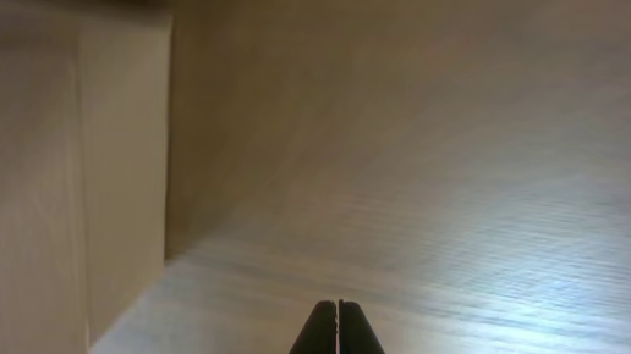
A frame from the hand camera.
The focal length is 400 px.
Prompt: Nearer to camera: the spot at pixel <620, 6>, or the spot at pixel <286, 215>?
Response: The spot at pixel <620, 6>.

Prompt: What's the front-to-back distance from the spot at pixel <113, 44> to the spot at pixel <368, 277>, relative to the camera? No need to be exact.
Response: 64mm.

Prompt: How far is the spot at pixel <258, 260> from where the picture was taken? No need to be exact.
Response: 216mm.

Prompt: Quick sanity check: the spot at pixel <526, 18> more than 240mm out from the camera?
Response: No.

